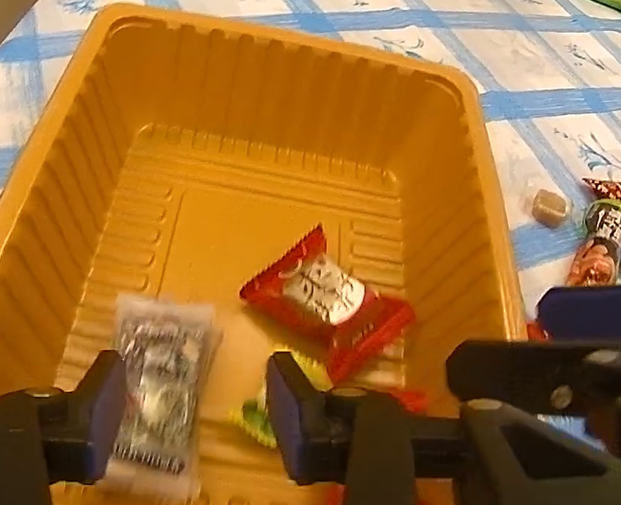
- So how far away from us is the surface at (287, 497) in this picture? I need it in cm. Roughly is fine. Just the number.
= 24
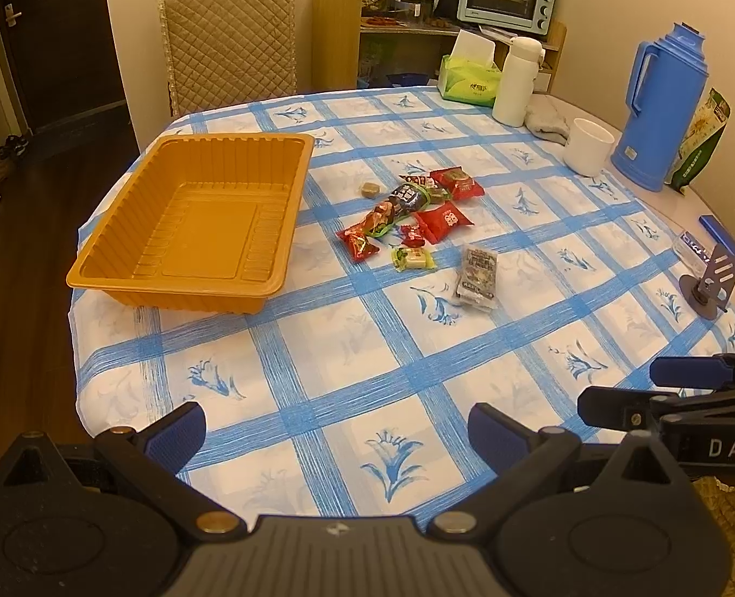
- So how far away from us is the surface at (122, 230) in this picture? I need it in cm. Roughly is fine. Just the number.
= 37
